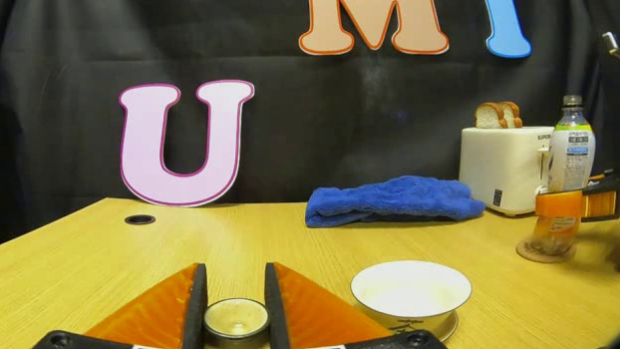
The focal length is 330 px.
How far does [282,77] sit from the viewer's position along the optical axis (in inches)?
25.24

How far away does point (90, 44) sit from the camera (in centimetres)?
53.8

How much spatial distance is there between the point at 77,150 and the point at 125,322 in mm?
678

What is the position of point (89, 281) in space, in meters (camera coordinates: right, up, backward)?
(-0.216, -0.139, -0.258)

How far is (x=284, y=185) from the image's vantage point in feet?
2.270

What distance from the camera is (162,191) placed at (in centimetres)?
60.4

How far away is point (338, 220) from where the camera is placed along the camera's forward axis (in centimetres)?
51.3

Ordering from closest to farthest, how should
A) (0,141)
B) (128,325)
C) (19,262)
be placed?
(128,325) → (19,262) → (0,141)

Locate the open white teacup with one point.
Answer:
(409, 294)

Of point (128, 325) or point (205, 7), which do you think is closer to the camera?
point (128, 325)

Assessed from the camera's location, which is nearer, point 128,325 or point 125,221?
point 128,325

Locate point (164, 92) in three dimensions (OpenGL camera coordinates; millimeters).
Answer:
(-308, 197, -609)

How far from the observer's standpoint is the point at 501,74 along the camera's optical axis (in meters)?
0.664

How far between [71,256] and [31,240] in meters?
0.094

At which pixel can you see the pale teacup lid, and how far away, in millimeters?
(235,319), 108 millimeters

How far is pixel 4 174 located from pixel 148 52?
0.474 metres

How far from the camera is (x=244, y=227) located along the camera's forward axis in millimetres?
503

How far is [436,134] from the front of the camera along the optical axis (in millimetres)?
700

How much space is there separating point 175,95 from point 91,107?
8.03 inches
